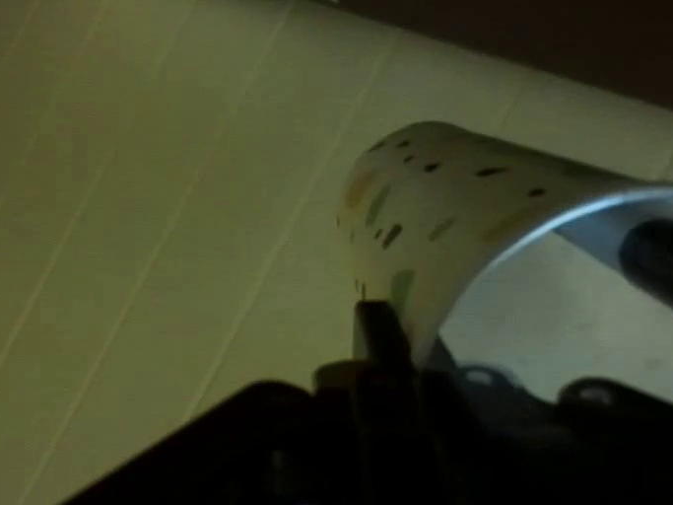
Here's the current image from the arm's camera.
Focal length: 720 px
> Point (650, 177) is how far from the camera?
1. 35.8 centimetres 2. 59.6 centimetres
1. 35.8 centimetres
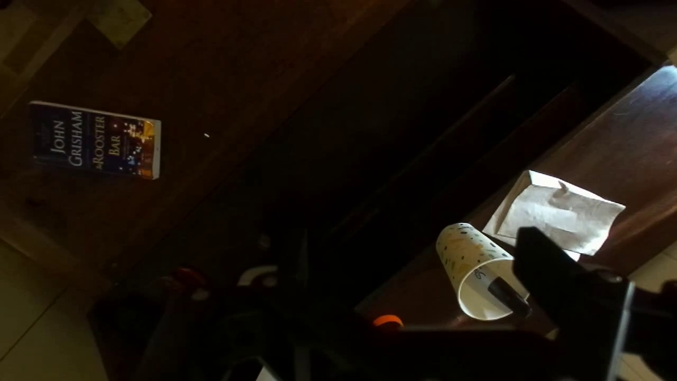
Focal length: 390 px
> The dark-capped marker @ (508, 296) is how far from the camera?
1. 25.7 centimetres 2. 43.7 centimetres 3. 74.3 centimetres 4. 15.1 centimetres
2. 43.7 centimetres
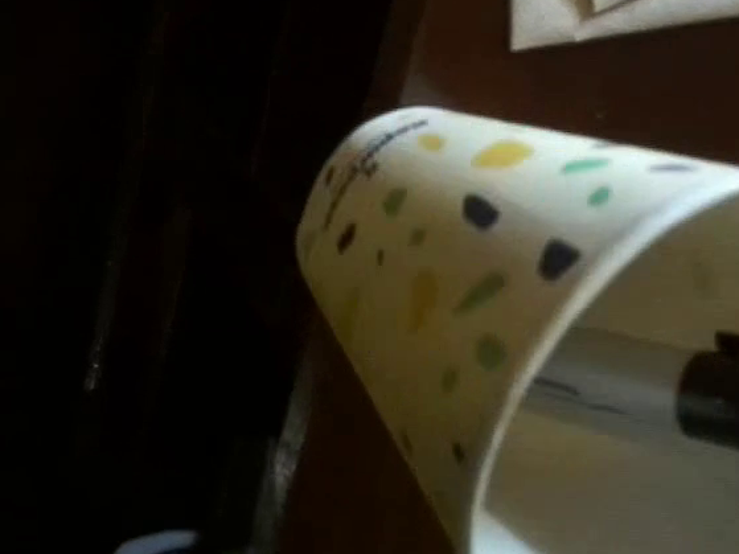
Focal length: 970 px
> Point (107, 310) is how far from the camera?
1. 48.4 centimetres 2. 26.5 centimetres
1. 48.4 centimetres
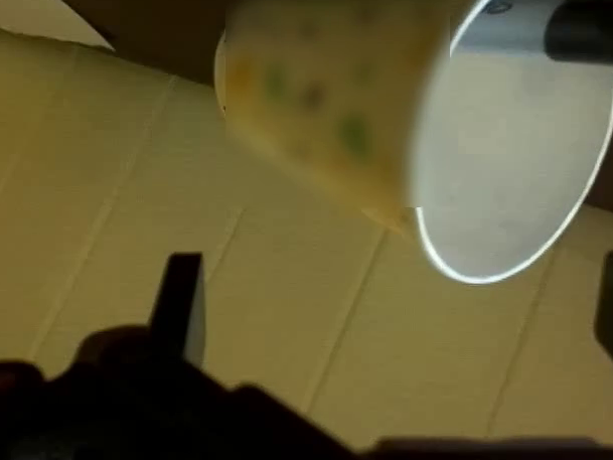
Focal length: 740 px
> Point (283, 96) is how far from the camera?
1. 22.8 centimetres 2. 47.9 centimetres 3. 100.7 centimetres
1. 22.8 centimetres
